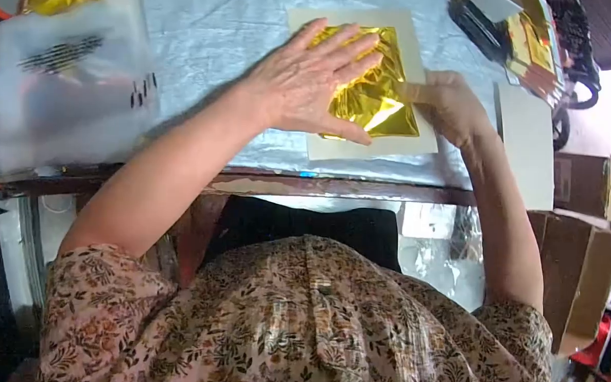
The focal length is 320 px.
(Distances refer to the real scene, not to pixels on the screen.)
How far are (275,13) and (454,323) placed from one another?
402 mm

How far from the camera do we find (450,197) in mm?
411

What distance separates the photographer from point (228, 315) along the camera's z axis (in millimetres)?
242

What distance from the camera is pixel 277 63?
0.330 m

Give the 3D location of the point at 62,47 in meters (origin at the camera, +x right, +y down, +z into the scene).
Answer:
(-0.284, -0.195, 0.281)

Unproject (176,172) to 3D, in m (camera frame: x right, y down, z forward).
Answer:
(-0.115, -0.018, 0.270)

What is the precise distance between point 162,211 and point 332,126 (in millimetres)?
203

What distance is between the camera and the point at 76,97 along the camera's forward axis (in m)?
0.293

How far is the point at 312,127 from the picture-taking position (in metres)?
0.346

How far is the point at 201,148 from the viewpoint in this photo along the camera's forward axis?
0.284 m

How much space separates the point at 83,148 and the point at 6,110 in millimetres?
133

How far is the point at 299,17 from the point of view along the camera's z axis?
36.0 cm

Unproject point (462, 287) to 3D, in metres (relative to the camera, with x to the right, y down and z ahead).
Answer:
(0.782, 0.421, 1.346)

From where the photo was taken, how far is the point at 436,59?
1.336ft

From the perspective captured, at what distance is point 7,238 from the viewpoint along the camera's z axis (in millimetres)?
742

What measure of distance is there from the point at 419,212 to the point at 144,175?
3.172 feet
